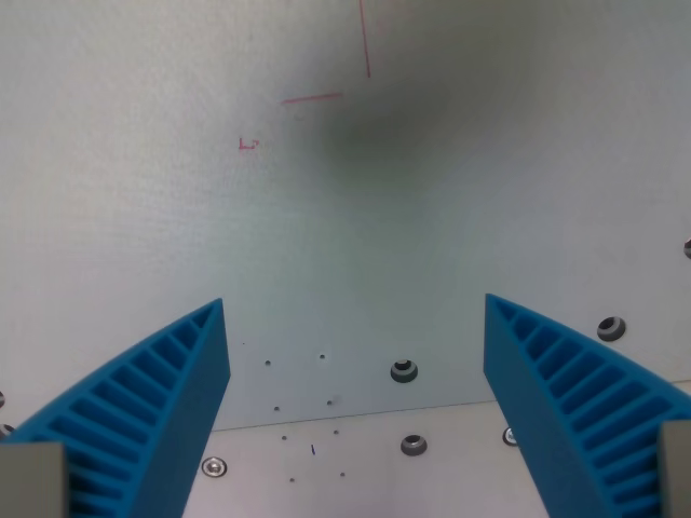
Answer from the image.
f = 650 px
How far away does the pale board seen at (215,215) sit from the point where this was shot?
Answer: 30.4cm from the camera.
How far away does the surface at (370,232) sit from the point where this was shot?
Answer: 30.9cm from the camera.
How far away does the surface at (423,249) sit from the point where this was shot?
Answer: 31.4cm from the camera.
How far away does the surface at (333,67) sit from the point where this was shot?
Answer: 27.7cm from the camera.
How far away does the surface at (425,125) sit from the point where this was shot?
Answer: 28.8cm from the camera.
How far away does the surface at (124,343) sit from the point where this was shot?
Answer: 33.3cm from the camera.
